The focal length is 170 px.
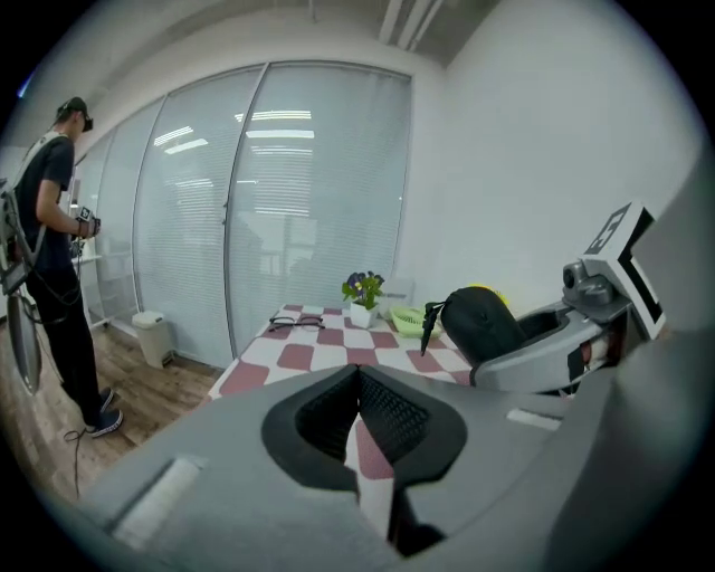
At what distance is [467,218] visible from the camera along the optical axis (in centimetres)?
72.2

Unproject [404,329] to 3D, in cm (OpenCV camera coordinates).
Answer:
(12.5, 11.9, 42.8)

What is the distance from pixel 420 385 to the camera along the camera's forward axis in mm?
73

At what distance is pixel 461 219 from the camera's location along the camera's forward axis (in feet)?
2.498

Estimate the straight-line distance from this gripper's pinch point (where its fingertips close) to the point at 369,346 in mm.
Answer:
279

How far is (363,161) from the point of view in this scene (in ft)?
2.835

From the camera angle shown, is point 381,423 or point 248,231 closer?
point 381,423

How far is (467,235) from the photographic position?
2.364ft

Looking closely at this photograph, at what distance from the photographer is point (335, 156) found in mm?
842

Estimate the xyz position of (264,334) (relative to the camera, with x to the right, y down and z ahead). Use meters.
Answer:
(-0.218, 0.118, 0.356)

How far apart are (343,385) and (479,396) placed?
6.8 centimetres

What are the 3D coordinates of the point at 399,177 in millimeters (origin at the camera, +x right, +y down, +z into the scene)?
(252, -649, 905)

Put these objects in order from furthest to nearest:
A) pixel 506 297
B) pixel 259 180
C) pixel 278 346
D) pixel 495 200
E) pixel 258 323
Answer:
pixel 258 323, pixel 259 180, pixel 495 200, pixel 506 297, pixel 278 346

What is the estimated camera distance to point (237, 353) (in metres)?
1.037

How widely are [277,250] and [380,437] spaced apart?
3.347 ft

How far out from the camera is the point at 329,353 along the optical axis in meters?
0.329

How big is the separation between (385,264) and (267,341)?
0.815 metres

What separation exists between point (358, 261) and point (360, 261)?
0.044 feet

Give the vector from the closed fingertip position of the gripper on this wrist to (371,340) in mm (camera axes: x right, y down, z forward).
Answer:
(26, 85, 293)

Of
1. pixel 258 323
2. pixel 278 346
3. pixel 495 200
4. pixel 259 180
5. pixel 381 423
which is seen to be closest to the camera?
pixel 381 423

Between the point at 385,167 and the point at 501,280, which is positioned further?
the point at 385,167

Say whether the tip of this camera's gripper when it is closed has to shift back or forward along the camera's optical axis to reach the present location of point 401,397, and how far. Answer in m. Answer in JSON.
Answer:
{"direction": "back", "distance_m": 0.044}

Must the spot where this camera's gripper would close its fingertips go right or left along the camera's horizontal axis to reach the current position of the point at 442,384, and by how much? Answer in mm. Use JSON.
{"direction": "right", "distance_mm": 34}

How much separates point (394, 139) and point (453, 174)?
0.420 m

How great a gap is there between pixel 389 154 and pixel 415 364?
3.617 ft

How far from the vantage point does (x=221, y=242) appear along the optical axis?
862 millimetres

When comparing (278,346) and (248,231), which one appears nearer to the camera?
(278,346)
